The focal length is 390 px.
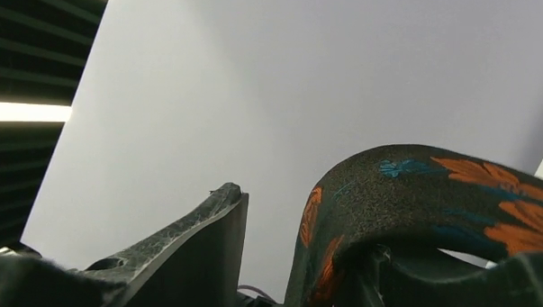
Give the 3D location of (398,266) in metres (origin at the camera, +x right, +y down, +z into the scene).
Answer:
(0.023, 0.020, 0.069)

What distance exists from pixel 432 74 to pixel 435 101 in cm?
5.3

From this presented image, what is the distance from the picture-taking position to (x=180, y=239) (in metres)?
0.088

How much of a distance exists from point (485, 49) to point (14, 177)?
2.774 m

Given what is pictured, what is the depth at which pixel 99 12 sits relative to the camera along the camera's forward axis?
258.6 centimetres

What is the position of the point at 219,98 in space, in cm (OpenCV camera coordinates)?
(-10.6, -11.4, 81.1)

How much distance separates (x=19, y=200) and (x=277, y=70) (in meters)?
2.573

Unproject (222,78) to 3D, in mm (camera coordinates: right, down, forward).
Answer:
(-99, -154, 805)

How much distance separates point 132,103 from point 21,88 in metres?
1.875

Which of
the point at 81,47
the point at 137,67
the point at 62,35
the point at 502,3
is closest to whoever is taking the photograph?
the point at 502,3

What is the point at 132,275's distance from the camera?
6.3 centimetres

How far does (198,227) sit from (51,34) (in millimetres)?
2659

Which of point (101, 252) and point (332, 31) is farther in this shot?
point (101, 252)

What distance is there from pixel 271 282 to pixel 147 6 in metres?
0.633

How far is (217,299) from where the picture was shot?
3.62 inches

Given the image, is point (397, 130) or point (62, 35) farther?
point (62, 35)

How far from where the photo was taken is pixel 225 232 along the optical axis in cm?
10.0

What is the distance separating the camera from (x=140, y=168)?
0.853 m

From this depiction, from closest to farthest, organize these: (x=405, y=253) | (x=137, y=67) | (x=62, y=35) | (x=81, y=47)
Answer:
(x=405, y=253) → (x=137, y=67) → (x=62, y=35) → (x=81, y=47)

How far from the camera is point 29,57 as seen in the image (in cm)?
225.5

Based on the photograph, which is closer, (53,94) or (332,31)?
(332,31)

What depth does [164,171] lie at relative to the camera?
0.845 m

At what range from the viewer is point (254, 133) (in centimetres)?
80.7
